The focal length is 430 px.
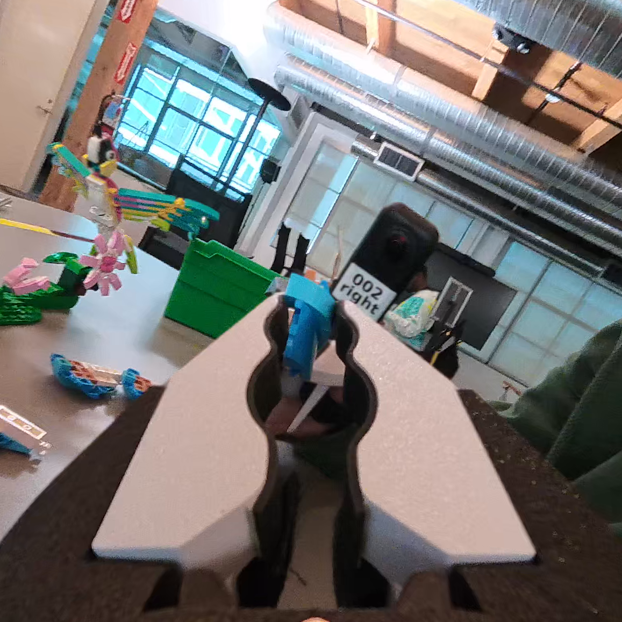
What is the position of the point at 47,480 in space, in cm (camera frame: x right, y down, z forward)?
(-12.2, 8.0, 19.3)

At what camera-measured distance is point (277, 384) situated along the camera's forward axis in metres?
0.108

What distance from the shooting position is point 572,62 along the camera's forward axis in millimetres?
3982

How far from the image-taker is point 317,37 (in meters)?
4.872

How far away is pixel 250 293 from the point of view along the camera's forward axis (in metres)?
0.555

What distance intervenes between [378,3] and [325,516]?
193.98 inches

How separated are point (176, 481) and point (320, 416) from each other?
0.200 metres

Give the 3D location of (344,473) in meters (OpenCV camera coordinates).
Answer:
(0.028, 0.140, 0.356)

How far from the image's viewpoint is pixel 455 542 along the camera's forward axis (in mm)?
62

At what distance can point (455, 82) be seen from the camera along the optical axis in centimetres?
514.5

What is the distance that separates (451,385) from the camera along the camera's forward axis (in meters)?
0.095

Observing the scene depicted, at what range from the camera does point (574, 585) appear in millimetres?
57

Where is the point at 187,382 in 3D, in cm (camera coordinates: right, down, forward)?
(-2.8, 1.7, 9.5)

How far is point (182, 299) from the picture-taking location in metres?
0.543
